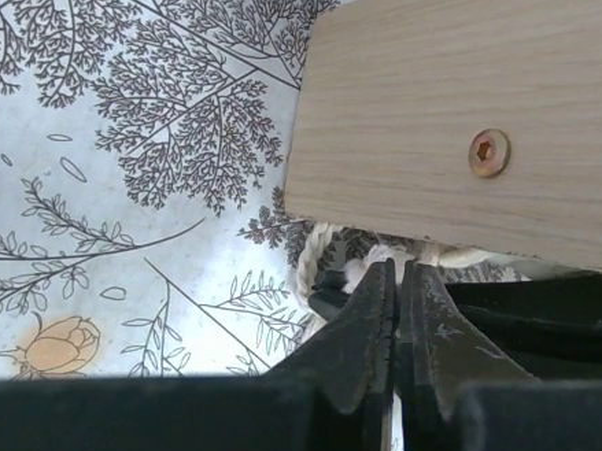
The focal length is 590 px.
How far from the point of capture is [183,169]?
0.201 m

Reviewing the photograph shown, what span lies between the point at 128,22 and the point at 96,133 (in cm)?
3.5

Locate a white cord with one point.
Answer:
(313, 265)

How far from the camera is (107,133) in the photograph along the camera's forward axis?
0.188 m

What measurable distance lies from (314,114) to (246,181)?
33 mm

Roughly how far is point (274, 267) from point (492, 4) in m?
0.123

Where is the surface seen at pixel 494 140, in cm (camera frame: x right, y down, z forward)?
(4.4, -2.0, 13.0)

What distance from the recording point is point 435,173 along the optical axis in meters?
0.147

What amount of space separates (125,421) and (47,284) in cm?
16.3

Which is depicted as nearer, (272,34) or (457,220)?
(457,220)

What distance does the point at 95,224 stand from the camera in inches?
7.45

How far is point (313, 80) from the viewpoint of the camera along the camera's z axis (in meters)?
0.210

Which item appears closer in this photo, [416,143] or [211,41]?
[416,143]

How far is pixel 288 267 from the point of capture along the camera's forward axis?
0.733ft

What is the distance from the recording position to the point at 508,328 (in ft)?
0.592

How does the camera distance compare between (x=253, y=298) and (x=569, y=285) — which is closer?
(x=569, y=285)

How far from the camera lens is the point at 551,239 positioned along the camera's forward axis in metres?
0.115

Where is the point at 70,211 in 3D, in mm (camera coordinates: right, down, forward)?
(-65, -4, 186)
